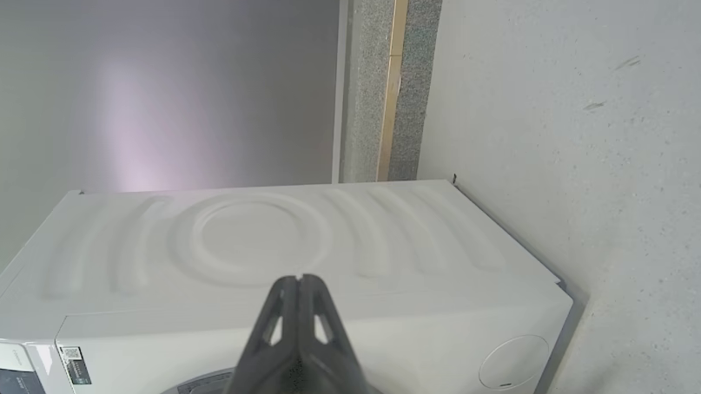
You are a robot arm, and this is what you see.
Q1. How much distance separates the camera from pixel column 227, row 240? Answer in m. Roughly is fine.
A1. Its depth is about 0.68m.

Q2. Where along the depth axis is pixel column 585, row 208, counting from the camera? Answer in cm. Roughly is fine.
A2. Roughly 64cm from the viewpoint.

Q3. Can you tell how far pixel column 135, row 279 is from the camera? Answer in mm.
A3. 577mm, roughly.

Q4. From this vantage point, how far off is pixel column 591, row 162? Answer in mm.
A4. I'd say 630mm.

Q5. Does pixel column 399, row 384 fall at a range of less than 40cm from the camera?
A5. no

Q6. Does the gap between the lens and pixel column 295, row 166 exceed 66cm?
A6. yes

